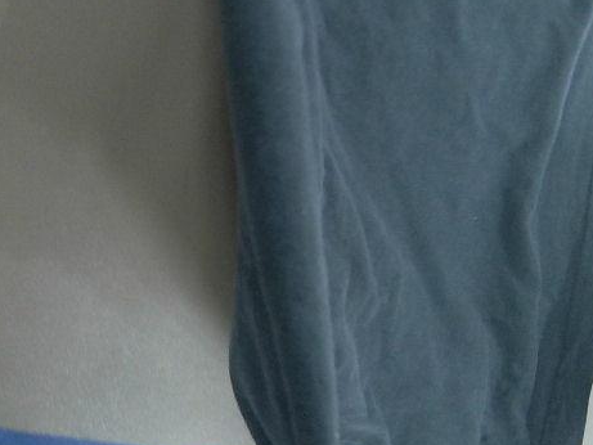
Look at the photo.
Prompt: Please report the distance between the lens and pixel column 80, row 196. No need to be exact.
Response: 9 in, roughly.

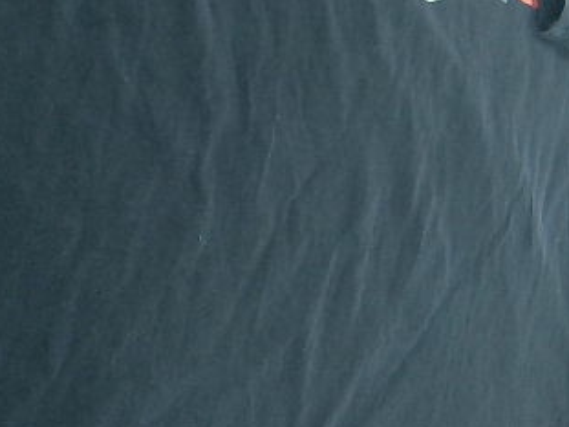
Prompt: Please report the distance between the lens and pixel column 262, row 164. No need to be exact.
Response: 15 in, roughly.

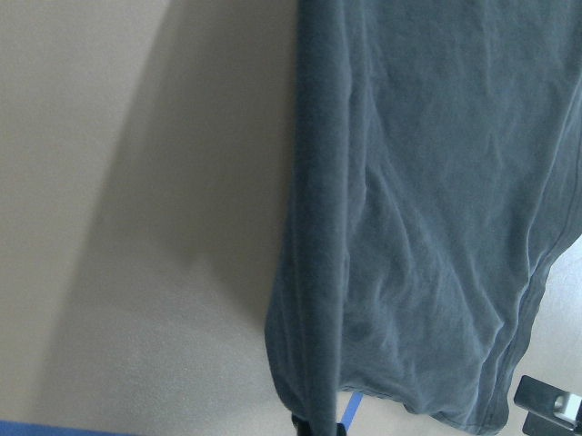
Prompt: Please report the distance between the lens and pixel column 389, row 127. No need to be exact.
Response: 10 in, roughly.

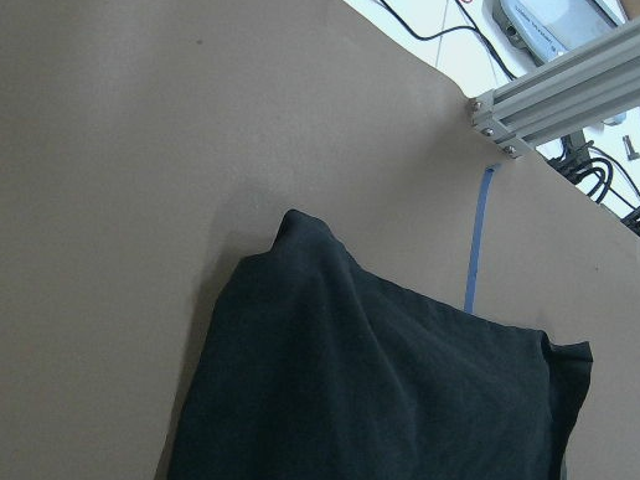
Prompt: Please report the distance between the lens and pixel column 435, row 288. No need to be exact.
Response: 18 in, roughly.

